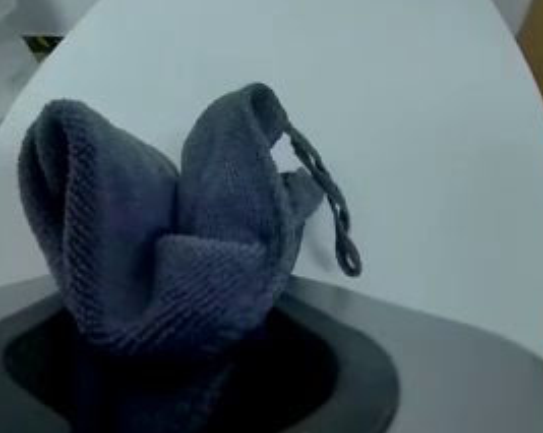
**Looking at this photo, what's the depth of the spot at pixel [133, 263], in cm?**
6.6 centimetres

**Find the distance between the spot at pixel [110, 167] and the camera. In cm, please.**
6.2 centimetres

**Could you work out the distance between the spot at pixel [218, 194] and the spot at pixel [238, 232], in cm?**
1.2 centimetres

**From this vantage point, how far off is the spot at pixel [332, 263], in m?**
0.152 metres

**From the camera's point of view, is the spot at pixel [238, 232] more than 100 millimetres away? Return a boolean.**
False

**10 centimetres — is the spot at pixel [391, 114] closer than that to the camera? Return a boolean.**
False

